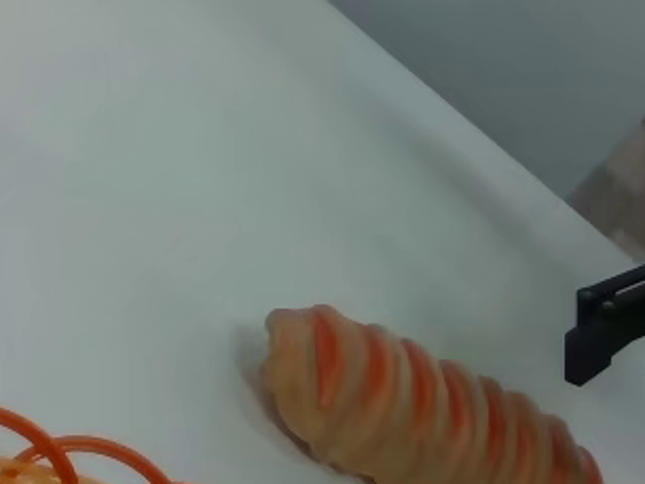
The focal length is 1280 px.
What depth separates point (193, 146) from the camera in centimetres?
56.0

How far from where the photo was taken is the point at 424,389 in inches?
16.53

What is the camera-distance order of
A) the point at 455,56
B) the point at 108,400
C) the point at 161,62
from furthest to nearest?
1. the point at 455,56
2. the point at 161,62
3. the point at 108,400

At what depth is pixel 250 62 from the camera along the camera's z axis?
2.229 feet

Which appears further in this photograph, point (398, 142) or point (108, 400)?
point (398, 142)

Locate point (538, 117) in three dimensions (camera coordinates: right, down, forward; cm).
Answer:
(14.3, -8.3, 89.6)

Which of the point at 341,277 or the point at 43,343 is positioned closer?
the point at 43,343

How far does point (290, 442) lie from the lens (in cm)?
43.1

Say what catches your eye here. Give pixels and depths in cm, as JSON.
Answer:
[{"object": "bread", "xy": [434, 434], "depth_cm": 41.8}]

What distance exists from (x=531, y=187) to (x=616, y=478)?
0.28m

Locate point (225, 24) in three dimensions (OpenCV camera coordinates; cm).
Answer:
(-5.2, -11.7, 69.9)

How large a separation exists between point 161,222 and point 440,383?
130mm

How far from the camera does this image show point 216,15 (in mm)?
701

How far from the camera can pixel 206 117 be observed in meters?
0.59

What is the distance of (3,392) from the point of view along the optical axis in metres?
0.36

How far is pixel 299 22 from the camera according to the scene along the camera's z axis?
77.6cm

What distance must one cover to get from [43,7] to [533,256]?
0.30 metres

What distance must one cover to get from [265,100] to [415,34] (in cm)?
25.0
